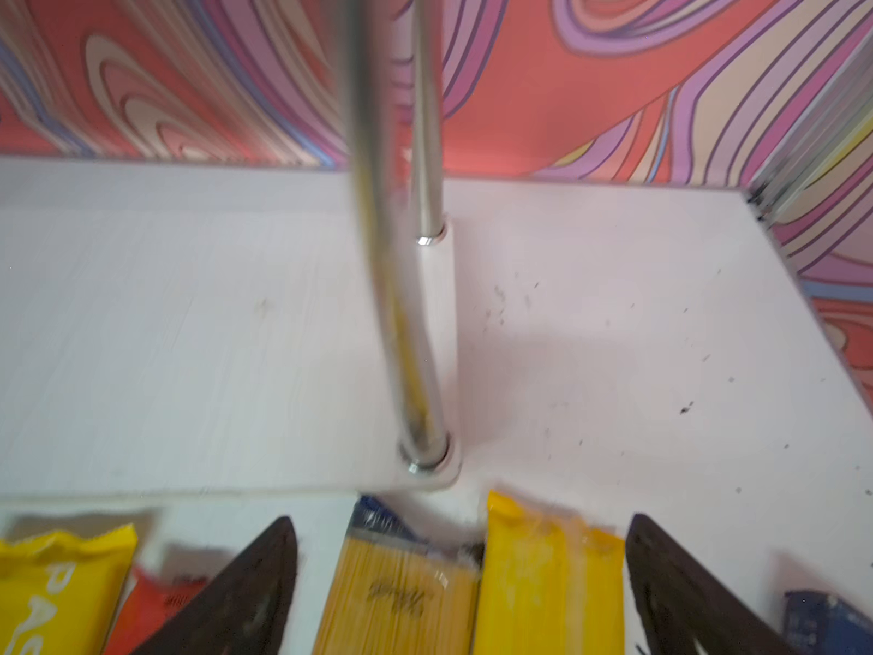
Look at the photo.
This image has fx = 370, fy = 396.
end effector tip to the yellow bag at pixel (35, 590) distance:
10.3 inches
